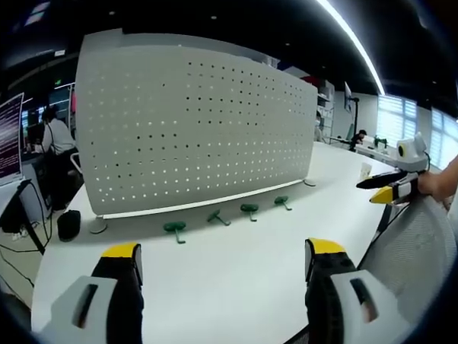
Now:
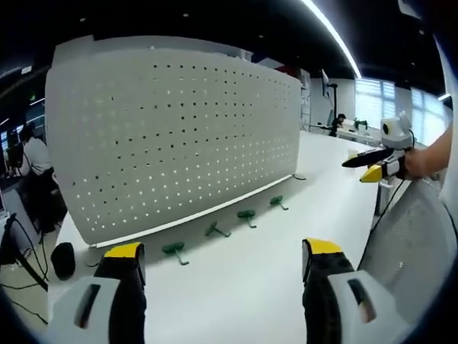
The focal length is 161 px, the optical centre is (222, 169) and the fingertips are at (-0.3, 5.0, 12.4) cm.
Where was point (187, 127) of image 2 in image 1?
[204, 120]
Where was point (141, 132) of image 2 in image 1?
[160, 119]
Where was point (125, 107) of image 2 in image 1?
[148, 96]
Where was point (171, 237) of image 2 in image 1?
[174, 217]
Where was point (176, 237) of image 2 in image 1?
[179, 217]
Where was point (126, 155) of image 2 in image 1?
[144, 137]
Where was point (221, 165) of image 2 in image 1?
[231, 159]
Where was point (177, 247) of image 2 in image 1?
[178, 227]
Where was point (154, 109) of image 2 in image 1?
[175, 101]
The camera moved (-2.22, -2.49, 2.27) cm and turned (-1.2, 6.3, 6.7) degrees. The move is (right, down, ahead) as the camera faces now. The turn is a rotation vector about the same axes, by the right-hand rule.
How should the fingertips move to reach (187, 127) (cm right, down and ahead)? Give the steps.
Match in image 1: (204, 120)
Lens distortion: small
Without the rotation = (204, 120) rotated by (1.2, -6.3, -6.7) degrees = (180, 119)
Parallax in y = 119 - 127 = -8 px, too small to triangulate
Estimated depth ≈ 30.2 cm
Right of the camera ≈ -6.7 cm
Down from the camera ≈ -8.1 cm
Offset = (right, down, depth) - fingertips = (-6.7, -8.1, 30.2) - (-0.3, 5.0, 12.4) = (-6.4, -13.1, 17.8) cm
Would closing now pinch that exact spot? no
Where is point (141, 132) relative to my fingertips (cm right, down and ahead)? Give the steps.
Match in image 1: (160, 119)
Lens distortion: too large to triangulate
Estimated depth ≈ 25.3 cm
Right of the camera ≈ -14.2 cm
Down from the camera ≈ -6.4 cm
Offset = (right, down, depth) - fingertips = (-14.2, -6.4, 25.3) - (-0.3, 5.0, 12.4) = (-13.9, -11.4, 12.9) cm
Would closing now pinch that exact spot? no
